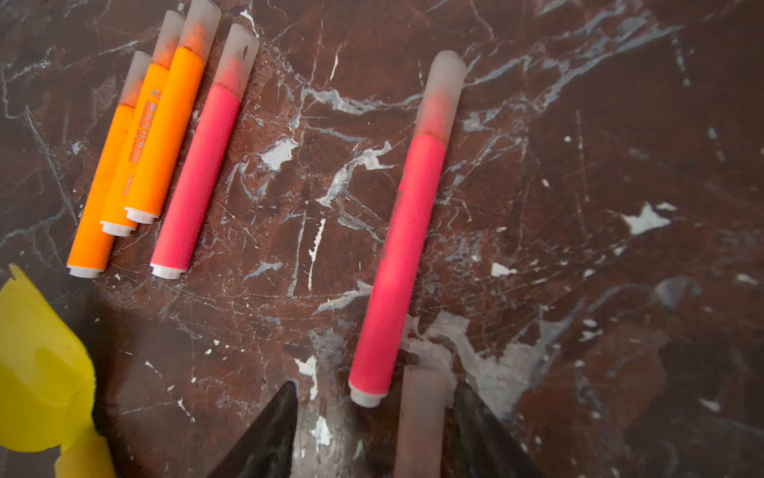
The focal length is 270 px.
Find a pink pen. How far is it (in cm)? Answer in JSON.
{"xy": [375, 357], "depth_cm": 9.9}
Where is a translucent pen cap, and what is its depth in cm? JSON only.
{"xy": [447, 75], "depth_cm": 10.8}
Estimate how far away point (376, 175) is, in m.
0.125
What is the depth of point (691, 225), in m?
0.090
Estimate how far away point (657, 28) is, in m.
0.103
